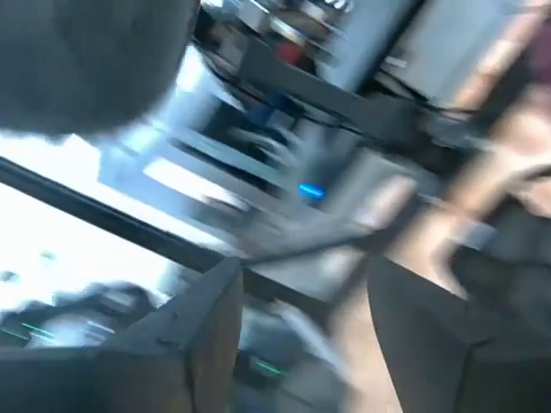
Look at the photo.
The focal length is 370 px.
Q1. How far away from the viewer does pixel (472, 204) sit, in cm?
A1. Maybe 53.3 cm.

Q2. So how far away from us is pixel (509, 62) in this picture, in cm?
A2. Its depth is about 58.2 cm.

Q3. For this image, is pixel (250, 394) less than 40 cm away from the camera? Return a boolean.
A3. false

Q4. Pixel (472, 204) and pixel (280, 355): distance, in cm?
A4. It comes to 54.8 cm.

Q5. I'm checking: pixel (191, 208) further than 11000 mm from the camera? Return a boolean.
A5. false

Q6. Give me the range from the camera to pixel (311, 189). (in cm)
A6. Roughly 103.9 cm from the viewpoint.

